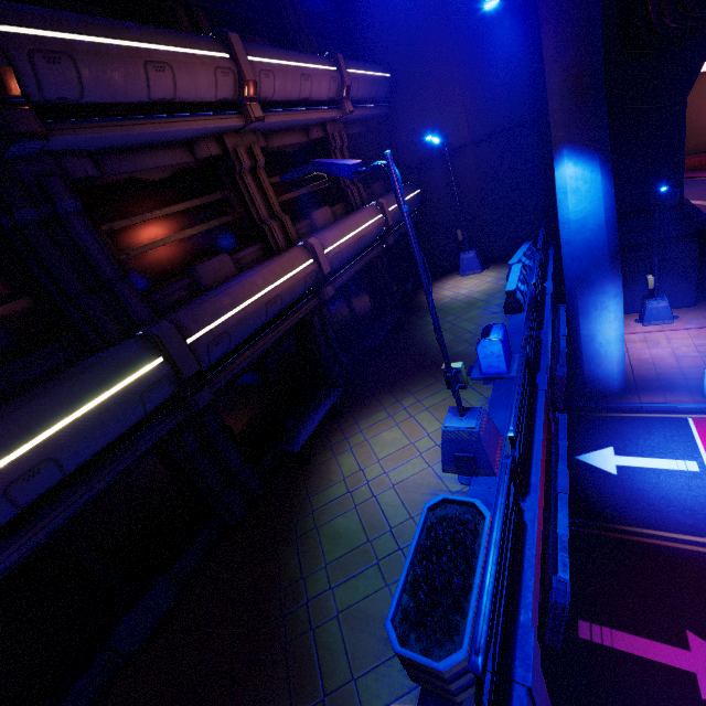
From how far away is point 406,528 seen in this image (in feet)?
21.0

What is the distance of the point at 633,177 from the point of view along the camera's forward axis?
1464 centimetres

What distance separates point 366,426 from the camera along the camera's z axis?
9438 mm

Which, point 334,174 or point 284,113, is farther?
point 284,113

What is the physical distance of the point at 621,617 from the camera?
25.5 feet

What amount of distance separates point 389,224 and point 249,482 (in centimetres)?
1034

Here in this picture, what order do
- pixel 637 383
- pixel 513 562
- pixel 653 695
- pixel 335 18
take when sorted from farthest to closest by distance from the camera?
pixel 335 18, pixel 637 383, pixel 653 695, pixel 513 562

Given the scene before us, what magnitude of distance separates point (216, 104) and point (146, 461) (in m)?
7.81

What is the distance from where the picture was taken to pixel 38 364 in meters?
5.46

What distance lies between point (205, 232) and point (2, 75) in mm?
4031

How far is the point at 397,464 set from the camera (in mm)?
7836

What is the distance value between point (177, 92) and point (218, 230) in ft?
9.01

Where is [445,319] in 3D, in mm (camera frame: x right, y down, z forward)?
(3519, -1285, 13484)

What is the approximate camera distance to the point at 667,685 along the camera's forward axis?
6707 millimetres

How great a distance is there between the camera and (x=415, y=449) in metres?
8.05

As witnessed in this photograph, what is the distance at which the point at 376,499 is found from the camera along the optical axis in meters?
7.22

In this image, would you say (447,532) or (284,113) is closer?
(447,532)

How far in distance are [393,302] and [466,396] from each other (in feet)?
22.8

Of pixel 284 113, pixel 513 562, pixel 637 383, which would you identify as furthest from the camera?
pixel 637 383

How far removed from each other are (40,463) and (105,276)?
10.4ft

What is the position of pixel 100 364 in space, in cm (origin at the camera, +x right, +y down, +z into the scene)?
(-385, 18, 539)

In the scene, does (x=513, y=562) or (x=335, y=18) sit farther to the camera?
(x=335, y=18)

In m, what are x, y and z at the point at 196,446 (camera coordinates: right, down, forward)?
(-3.17, 1.89, 7.18)
